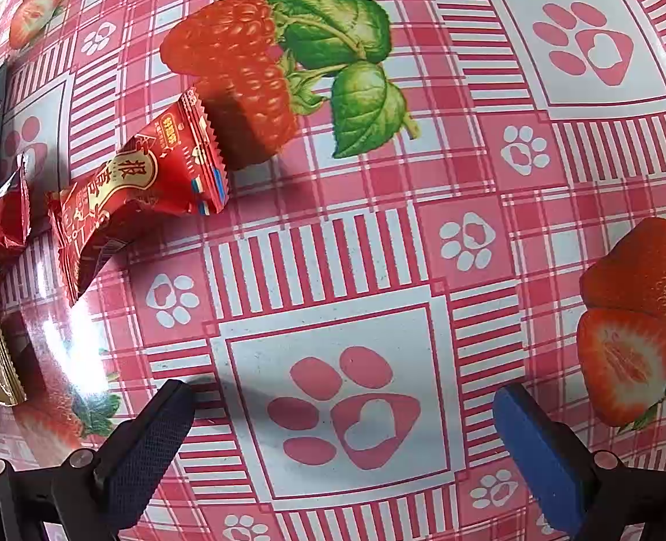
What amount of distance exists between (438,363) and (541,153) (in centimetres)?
15.6

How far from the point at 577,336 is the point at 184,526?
0.34 metres

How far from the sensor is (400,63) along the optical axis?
0.20m

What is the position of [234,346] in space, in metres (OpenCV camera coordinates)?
(-0.062, 0.047, 0.212)

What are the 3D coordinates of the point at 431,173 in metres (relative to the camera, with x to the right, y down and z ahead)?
(0.059, -0.059, 0.205)

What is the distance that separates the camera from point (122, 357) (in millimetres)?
216

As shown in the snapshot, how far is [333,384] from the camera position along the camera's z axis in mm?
211

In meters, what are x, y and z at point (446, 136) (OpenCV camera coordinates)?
(0.070, -0.084, 0.204)

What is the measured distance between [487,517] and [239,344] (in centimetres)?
23.0

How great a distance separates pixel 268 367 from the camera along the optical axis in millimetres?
212

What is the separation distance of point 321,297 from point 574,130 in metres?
0.22

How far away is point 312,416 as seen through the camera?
21.1cm

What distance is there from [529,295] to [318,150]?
0.530 feet

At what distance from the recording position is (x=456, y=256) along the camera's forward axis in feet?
0.68

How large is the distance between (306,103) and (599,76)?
0.24 meters

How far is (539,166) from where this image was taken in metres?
0.20

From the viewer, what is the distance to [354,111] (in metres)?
0.21

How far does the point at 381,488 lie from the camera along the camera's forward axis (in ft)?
0.69
